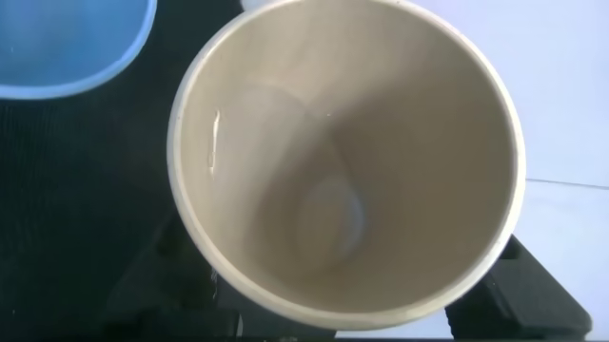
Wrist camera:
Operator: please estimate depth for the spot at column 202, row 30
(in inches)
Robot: Roughly 10.1 inches from the viewpoint.
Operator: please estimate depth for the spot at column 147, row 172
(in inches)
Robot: Roughly 8.8 inches from the viewpoint.
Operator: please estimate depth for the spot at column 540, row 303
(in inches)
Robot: Roughly 2.6 inches from the viewpoint.
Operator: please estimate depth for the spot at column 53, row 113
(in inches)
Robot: Roughly 6.6 inches from the viewpoint.
